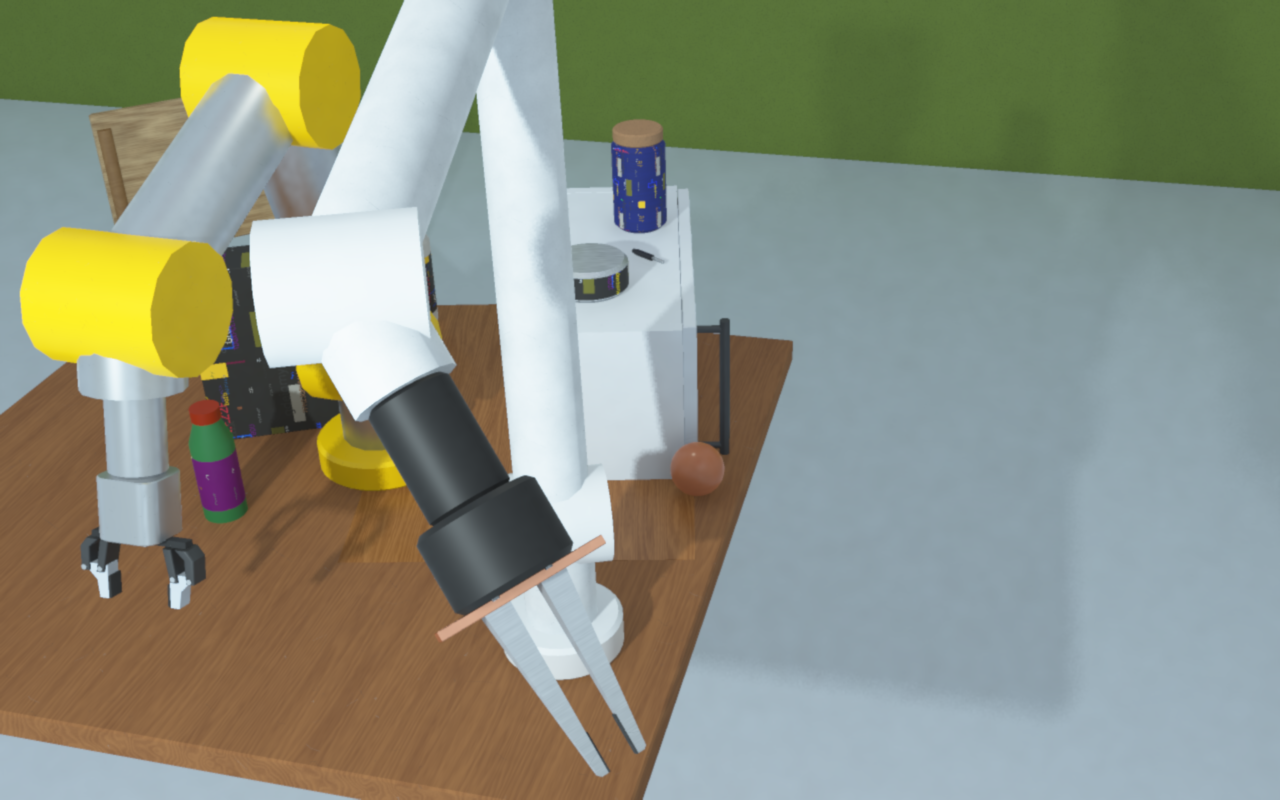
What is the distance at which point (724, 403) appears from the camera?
1.50 m

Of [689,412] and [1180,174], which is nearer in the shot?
[689,412]

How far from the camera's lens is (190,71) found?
1.21m

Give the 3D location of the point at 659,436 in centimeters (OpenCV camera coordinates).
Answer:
(2.1, 3.9, 148.0)

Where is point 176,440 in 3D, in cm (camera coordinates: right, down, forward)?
(-53.1, 4.6, 160.6)

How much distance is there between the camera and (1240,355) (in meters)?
3.54

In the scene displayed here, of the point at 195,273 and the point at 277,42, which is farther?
the point at 277,42

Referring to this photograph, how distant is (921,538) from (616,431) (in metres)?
1.57

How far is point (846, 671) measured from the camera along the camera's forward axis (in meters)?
2.56

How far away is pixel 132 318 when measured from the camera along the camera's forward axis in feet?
3.43

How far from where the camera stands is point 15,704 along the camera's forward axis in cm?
122.8

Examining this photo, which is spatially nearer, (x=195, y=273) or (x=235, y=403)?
(x=195, y=273)

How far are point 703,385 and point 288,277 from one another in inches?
37.96

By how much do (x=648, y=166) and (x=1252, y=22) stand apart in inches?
131.60

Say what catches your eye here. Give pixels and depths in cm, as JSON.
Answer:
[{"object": "jar", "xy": [639, 176], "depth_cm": 159.0}, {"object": "bottle", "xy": [216, 464], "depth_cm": 142.4}]

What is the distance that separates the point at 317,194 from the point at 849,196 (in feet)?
11.16

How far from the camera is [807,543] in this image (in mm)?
2900

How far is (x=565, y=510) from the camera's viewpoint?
1.17 metres
